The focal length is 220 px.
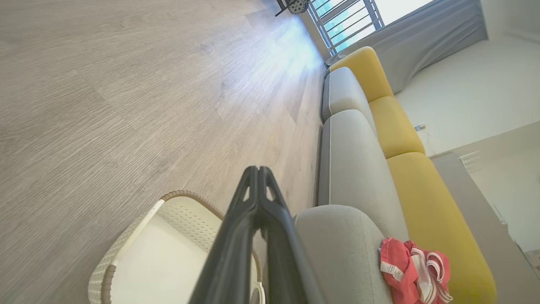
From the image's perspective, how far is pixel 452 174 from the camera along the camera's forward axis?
1.794 meters

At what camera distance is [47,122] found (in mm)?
389

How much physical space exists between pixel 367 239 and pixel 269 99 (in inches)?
34.57

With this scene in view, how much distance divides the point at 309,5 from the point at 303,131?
2380 mm

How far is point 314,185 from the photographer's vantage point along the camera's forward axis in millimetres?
1325

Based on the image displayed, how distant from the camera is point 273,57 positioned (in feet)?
5.203

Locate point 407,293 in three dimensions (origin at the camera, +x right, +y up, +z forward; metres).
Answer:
(0.326, -0.336, 0.519)

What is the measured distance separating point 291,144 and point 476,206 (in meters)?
1.396

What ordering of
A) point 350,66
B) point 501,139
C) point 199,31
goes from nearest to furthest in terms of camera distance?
point 199,31
point 501,139
point 350,66

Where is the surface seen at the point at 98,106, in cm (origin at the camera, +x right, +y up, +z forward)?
(-39.5, 10.5, 47.8)

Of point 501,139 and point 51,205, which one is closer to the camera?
point 51,205

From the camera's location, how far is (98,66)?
0.510 metres

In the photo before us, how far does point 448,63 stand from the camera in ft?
10.157

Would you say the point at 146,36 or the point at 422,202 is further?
the point at 422,202

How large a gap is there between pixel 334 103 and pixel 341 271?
63.61 inches

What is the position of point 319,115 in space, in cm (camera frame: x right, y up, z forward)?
(44.9, 33.3, 199.8)

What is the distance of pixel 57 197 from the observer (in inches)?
14.42

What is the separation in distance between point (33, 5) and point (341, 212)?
96.0 centimetres

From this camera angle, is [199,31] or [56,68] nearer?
[56,68]

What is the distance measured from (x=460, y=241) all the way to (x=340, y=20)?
3352 millimetres

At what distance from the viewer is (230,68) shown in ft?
3.347

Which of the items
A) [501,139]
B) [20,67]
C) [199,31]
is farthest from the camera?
[501,139]

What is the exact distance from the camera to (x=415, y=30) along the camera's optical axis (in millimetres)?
3036
